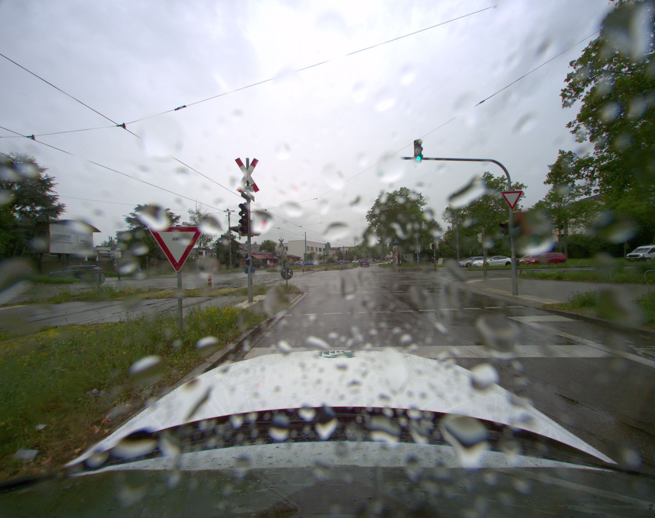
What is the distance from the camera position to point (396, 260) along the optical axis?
46.1 m

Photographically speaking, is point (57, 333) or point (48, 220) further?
point (48, 220)

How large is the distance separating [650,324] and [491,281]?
31.8 ft

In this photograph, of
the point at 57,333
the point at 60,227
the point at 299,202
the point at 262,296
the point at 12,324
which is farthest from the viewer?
the point at 60,227

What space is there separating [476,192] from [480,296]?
411 centimetres

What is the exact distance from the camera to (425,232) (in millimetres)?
50254

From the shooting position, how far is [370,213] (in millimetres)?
55333

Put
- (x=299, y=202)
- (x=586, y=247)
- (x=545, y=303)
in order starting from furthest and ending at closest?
1. (x=586, y=247)
2. (x=299, y=202)
3. (x=545, y=303)

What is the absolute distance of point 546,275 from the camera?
1366 cm

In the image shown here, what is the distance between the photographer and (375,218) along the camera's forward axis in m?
56.3

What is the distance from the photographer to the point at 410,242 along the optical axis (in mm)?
60377

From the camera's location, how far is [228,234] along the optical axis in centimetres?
4986

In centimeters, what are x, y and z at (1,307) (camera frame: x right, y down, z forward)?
(-1271, 190, 942)

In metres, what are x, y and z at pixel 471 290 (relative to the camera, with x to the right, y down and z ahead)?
(6.17, 1.45, 10.83)

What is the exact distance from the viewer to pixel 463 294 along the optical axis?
383 inches

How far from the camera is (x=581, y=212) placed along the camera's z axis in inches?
1419

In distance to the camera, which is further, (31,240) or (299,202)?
(31,240)

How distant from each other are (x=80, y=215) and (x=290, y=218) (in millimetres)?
6397

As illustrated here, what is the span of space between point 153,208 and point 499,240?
8963cm

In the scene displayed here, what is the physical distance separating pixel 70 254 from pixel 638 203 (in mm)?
94163

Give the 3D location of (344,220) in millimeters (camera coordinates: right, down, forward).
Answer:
(1798, -5301, 35860)

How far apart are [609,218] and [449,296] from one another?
2066 inches

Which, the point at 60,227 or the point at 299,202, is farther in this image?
the point at 60,227
